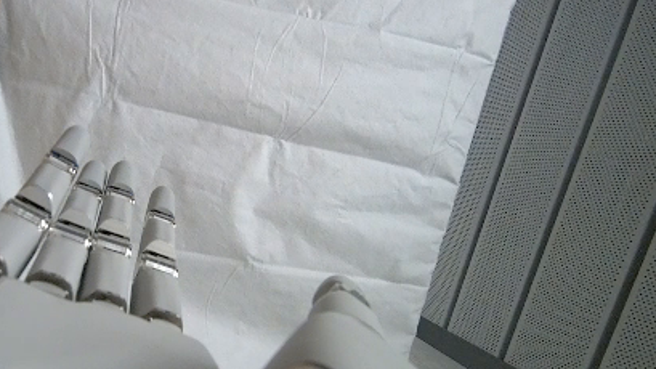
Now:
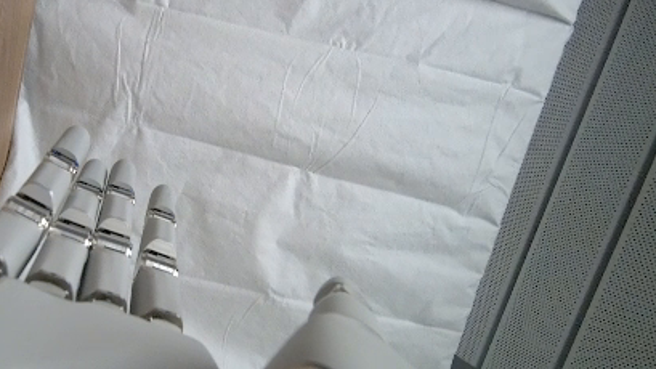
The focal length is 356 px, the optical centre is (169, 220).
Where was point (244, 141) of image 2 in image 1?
[218, 112]
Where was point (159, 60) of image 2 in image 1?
[131, 32]
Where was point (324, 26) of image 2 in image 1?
out of view
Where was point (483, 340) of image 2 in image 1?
[448, 302]
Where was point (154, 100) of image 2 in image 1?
[128, 73]
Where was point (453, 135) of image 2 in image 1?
[413, 99]
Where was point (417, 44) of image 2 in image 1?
[378, 12]
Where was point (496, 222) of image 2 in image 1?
[455, 180]
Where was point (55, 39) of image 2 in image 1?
[23, 13]
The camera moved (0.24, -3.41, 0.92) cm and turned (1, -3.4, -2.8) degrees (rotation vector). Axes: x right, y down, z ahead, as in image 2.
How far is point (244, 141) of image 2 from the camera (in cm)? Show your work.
In image 1: (218, 112)
Lens distortion: small, but non-square pixels can throw off triangulation
Depth: about 62.1 cm
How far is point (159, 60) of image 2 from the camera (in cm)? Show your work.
In image 1: (131, 32)
Lens distortion: small, but non-square pixels can throw off triangulation
Depth: about 59.2 cm
